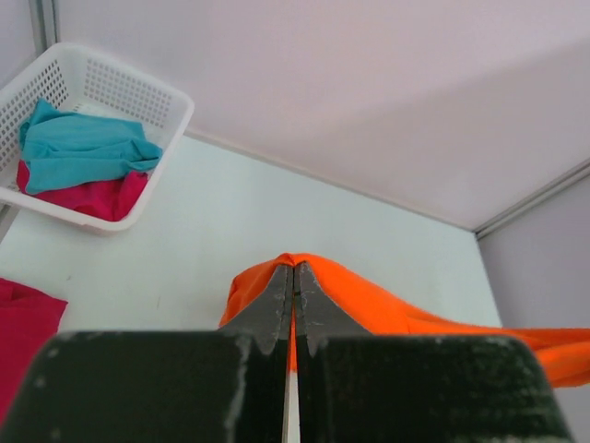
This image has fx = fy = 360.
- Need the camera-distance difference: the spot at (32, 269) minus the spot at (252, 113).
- Approx. -24.2cm
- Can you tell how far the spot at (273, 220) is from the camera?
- Approx. 79.8cm
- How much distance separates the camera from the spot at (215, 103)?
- Approx. 76.8cm
